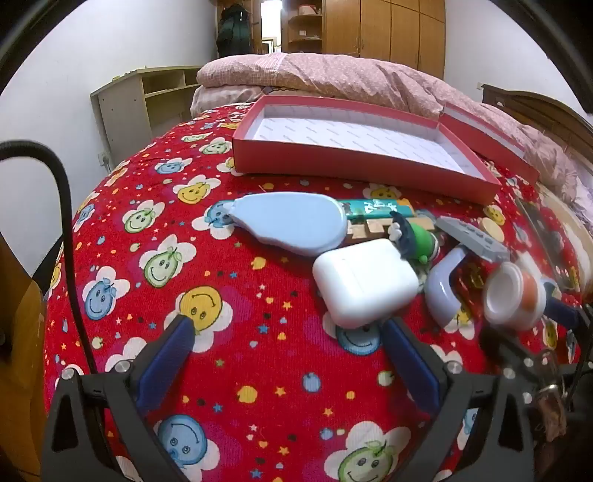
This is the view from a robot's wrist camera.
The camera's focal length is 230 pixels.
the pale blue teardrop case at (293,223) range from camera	13 centimetres
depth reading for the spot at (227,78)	61 centimetres
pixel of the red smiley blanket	(237,371)
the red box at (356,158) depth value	16 centimetres
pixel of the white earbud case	(365,282)
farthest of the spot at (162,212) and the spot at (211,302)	the spot at (162,212)
